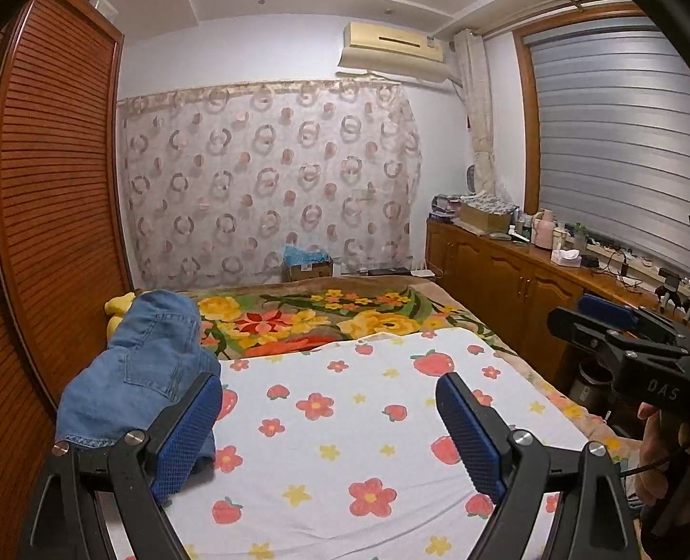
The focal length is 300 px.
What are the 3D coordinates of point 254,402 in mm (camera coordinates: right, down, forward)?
(-130, 177, 391)

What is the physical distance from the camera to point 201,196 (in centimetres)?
192.5

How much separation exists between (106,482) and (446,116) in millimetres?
2752

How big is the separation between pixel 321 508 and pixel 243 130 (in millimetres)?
2203

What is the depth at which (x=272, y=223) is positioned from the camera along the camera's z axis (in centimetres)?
213.8

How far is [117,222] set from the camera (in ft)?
3.212

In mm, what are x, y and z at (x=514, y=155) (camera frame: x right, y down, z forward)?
(1259, -936, 1806)

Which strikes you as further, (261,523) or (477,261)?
(477,261)

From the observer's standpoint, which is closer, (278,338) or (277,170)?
(278,338)

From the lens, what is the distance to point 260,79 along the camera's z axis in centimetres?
175.5

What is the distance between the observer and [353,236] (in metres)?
2.309

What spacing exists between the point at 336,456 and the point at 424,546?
0.154m

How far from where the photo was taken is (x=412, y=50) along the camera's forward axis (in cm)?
179.4

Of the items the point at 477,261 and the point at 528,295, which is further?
the point at 477,261

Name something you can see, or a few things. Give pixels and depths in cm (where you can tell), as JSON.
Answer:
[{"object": "bed", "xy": [502, 350]}, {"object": "brown wardrobe", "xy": [49, 217]}, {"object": "blue jeans", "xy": [144, 361], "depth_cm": 29.1}, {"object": "white cloth", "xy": [336, 433], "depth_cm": 34.6}]

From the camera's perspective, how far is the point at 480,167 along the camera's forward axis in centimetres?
204.8

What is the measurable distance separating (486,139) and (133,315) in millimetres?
2445

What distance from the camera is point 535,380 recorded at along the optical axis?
30.08 inches
